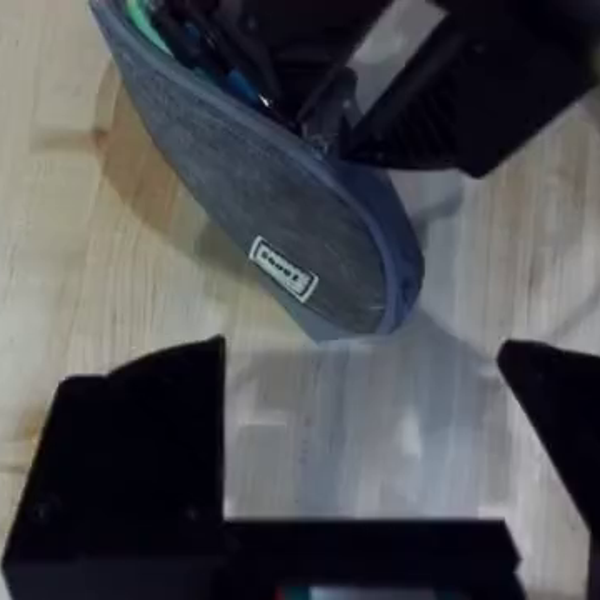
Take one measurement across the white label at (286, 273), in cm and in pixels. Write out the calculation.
True size ≈ 3.7 cm
Opposite edges: (252, 249), (312, 291)
Size in pixels = √((312 - 252)² + (291 - 249)²) = 73 px
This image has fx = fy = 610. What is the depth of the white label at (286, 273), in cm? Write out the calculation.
Distance = focal length · true size / size in pixels = 610 · 3.7 / 73 = 30.9 cm
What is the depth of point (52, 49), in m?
0.372
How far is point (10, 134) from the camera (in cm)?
36.3
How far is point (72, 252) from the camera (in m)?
0.349
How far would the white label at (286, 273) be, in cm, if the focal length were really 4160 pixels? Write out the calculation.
Distance = focal length · true size / size in pixels = 4160 · 3.7 / 73 = 210.8 cm
